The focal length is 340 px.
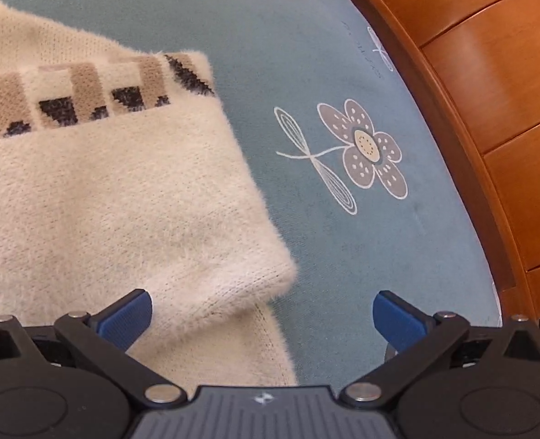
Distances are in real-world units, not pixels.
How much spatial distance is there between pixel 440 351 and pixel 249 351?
0.456ft

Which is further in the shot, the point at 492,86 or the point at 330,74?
the point at 492,86

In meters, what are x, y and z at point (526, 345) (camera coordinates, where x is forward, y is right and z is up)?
(0.070, 0.071, -0.035)

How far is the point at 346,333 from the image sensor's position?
0.268 meters

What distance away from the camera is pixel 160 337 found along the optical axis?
5.82 inches

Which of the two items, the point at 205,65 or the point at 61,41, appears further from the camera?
the point at 205,65

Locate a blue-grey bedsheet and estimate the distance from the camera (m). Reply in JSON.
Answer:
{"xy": [312, 40], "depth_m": 0.438}

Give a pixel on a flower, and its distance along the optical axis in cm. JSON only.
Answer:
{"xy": [367, 146], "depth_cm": 42.0}

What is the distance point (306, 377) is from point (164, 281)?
5.22 inches

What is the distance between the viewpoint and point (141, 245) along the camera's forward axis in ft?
0.526

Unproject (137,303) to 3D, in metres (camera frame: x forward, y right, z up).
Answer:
(0.124, -0.051, -0.033)

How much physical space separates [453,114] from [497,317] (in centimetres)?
41.5

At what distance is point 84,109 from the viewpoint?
16.2cm

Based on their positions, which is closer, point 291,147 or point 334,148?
point 291,147

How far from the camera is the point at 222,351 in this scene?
181 mm

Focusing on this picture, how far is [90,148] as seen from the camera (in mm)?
160

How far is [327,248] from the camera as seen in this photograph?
0.951ft

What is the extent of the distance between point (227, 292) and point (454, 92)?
2.159 feet

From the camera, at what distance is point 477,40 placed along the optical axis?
0.535 meters
